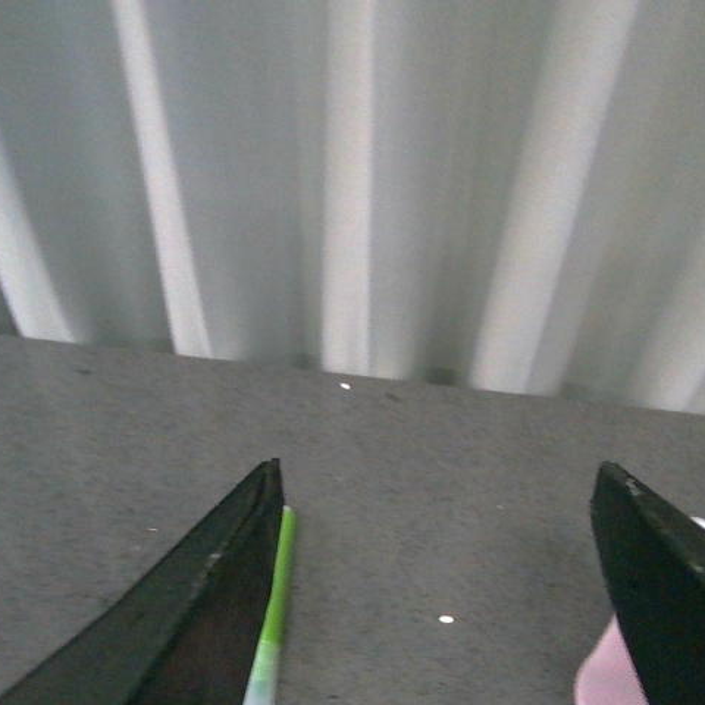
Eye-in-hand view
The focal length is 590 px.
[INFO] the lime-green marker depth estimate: 31.8 cm
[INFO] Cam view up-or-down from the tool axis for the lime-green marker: down
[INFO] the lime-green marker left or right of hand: left
